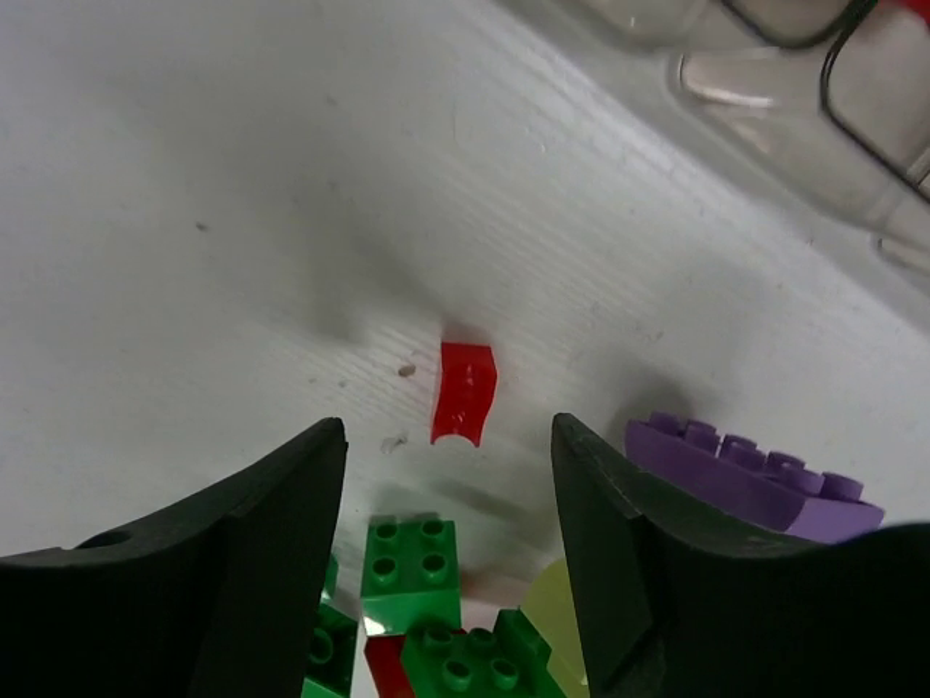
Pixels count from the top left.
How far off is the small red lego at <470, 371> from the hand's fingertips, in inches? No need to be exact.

Approximately 1 inch.

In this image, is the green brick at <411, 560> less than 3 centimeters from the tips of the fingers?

no

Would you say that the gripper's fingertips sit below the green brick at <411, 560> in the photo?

No.

